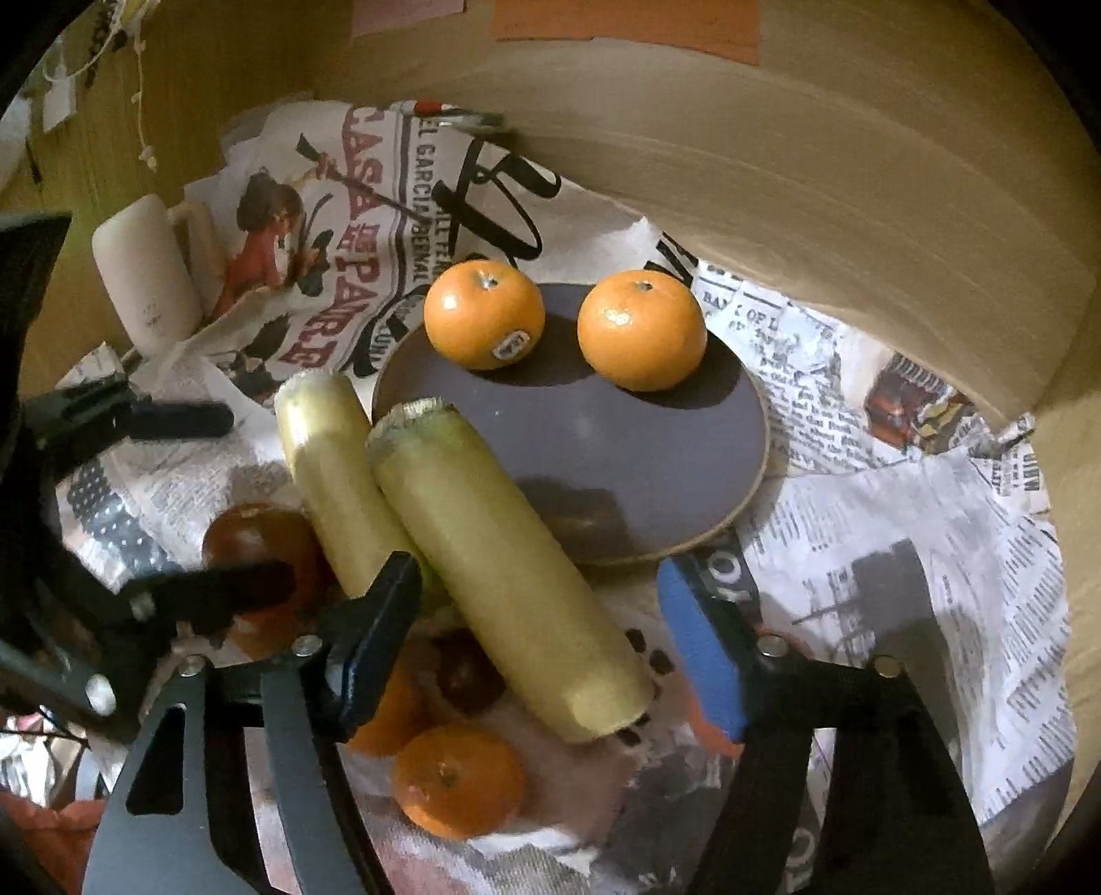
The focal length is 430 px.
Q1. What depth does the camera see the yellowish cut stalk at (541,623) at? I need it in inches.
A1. 4.2 inches

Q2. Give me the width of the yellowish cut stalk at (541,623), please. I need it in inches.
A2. 1.3 inches

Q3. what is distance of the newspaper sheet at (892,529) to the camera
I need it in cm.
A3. 16.8 centimeters

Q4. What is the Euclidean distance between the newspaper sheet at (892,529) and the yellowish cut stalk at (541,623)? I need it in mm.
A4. 200 millimeters

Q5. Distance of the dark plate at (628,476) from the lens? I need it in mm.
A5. 184 millimeters

